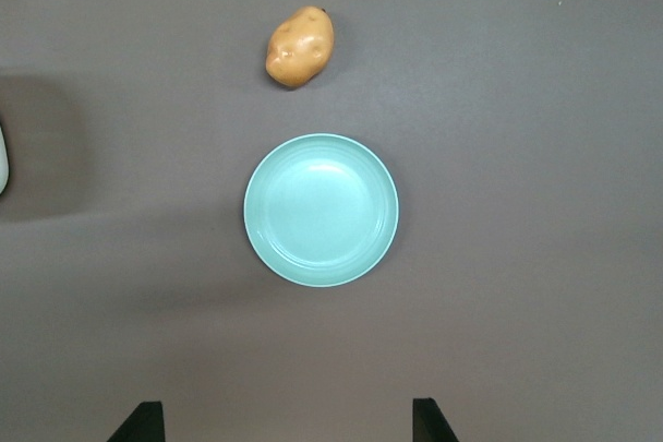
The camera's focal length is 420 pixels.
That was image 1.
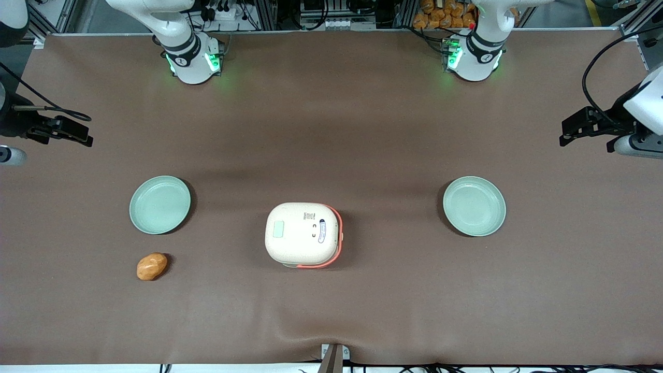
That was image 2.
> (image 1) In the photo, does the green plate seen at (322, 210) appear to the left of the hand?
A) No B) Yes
A) No
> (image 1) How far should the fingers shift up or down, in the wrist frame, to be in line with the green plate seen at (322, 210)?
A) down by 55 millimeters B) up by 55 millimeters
B) up by 55 millimeters
